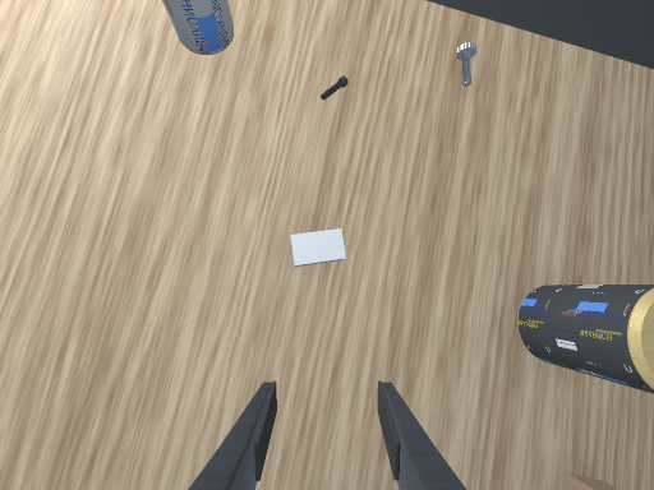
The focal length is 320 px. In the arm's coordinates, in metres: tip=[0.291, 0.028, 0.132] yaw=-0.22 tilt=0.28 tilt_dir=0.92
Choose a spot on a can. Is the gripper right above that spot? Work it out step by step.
Can: pixel (593, 329)
Spot straight below the gripper: (305, 334)
Offset right in the picture ≈ 0.201 m
Offset up in the picture ≈ 0.011 m
Picture right, in the arm's axes = (cos(yaw), sin(yaw)) = (cos(-0.22), sin(-0.22)) = (0.976, -0.218)
Picture up, in the arm's axes = (-sin(yaw), cos(yaw)) = (0.218, 0.976)
Move = offset right · picture right + offset up · picture up = 0.201 · (0.976, -0.218) + 0.011 · (0.218, 0.976) = (0.199, -0.033) m
Target = tip + move = (0.291, 0.028) + (0.199, -0.033) = (0.490, -0.005) m
Length of the move = √(0.199² + (-0.033)²) = 0.202 m
Lined up (within 0.02 m)? 0.202 ≥ 0.02, so no
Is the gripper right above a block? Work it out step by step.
Block: pixel (317, 246)
Spot straight below the gripper: (305, 334)
Offset right in the picture ≈ 0.009 m
Offset up in the picture ≈ 0.076 m
Picture right, in the arm's axes = (cos(yaw), sin(yaw)) = (cos(-0.22), sin(-0.22)) = (0.976, -0.218)
Picture up, in the arm's axes = (-sin(yaw), cos(yaw)) = (0.218, 0.976)
Move = offset right · picture right + offset up · picture up = 0.009 · (0.976, -0.218) + 0.076 · (0.218, 0.976) = (0.025, 0.072) m
Target = tip + move = (0.291, 0.028) + (0.025, 0.072) = (0.316, 0.100) m
Length of the move = √(0.025² + 0.072²) = 0.076 m
Lined up (within 0.02 m)? 0.076 ≥ 0.02, so no
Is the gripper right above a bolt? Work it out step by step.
Bolt: pixel (335, 87)
Spot straight below the gripper: (305, 334)
Offset right in the picture ≈ 0.027 m
Offset up in the picture ≈ 0.233 m
Picture right, in the arm's axes = (cos(yaw), sin(yaw)) = (cos(-0.22), sin(-0.22)) = (0.976, -0.218)
Picture up, in the arm's axes = (-sin(yaw), cos(yaw)) = (0.218, 0.976)
Move = offset right · picture right + offset up · picture up = 0.027 · (0.976, -0.218) + 0.233 · (0.218, 0.976) = (0.077, 0.222) m
Target = tip + move = (0.291, 0.028) + (0.077, 0.222) = (0.368, 0.250) m
Length of the move = √(0.077² + 0.222²) = 0.235 m
Lined up (within 0.02 m)? 0.235 ≥ 0.02, so no
